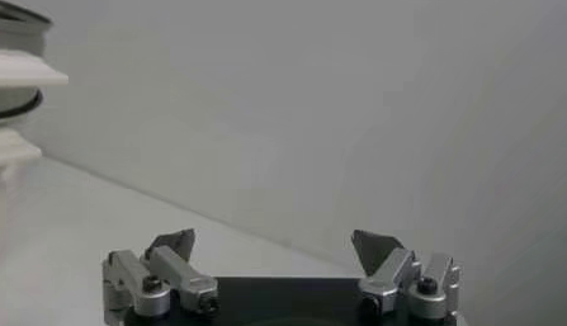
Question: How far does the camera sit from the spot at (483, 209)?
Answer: ~0.550 meters

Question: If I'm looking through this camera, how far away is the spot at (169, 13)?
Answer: ~0.553 meters

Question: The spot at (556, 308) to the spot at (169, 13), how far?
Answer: ~0.641 meters

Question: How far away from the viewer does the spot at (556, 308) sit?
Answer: ~0.565 meters

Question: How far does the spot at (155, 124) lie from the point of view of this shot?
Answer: ~0.588 meters

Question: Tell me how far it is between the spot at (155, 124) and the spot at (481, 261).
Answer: ~0.480 meters

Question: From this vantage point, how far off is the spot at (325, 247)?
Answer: ~0.596 meters

